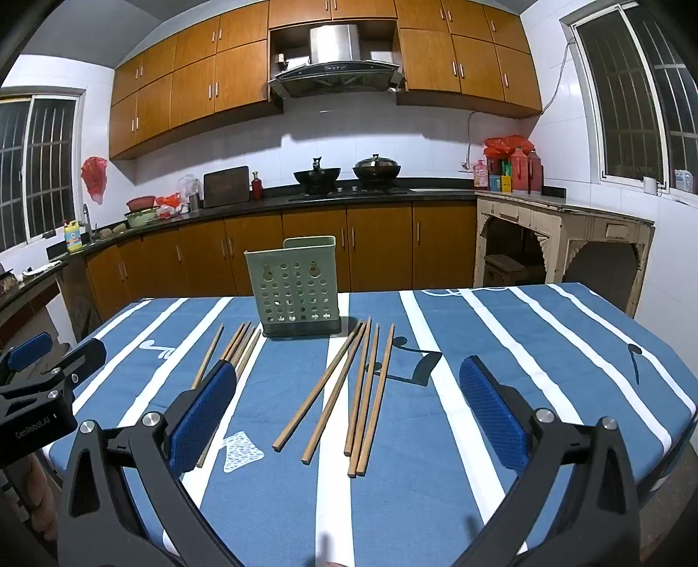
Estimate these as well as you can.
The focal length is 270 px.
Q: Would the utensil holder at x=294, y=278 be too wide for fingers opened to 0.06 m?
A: yes
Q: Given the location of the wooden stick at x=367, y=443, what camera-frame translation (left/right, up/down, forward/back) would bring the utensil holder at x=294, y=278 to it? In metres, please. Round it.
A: 0.09 right / 0.16 down / 0.16 back
